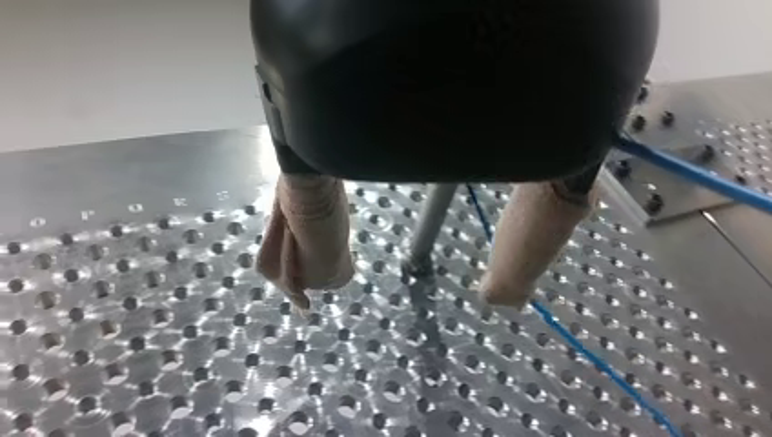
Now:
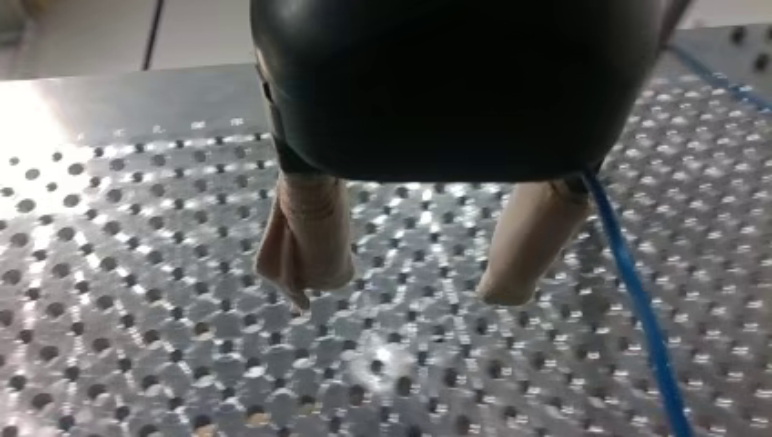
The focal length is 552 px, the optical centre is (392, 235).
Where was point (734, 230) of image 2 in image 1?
[572, 312]
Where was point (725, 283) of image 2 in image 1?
[569, 374]
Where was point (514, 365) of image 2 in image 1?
out of view
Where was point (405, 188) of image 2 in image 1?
[214, 299]
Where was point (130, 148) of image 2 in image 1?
out of view
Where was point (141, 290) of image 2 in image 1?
out of view
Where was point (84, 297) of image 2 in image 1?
out of view
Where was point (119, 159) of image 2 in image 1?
out of view
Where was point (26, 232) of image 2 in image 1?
out of view
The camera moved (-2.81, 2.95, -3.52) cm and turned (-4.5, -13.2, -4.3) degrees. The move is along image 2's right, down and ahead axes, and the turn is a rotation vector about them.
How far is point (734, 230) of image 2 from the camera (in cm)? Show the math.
Match in image 1: (572, 312)
Lens distortion: small
Without the rotation = (572, 312) rotated by (4.5, 13.2, 4.3) degrees = (719, 294)
Shift in y = 294 - 230 = 64 px
Pixels from centre = 294 - 235 = 59 px
Depth = (focal length * move down - pixels from centre * move ahead) / shift = (552 * 2.95 - 59 * (-3.52)) / 64 = (1628.4 - (-207.68)) / 64 = 1836.08 / 64 = 28.7 cm
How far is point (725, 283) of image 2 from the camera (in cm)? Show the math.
Match in image 1: (569, 374)
Lens distortion: small
Without the rotation = (569, 374) rotated by (4.5, 13.2, 4.3) degrees = (707, 360)
Shift in y = 360 - 283 = 77 px
Pixels from centre = 360 - 235 = 125 px
Depth = (focal length * move down - pixels from centre * move ahead) / shift = (552 * 2.95 - 125 * (-3.52)) / 77 = (1628.4 - (-440)) / 77 = 2068.4 / 77 = 26.9 cm
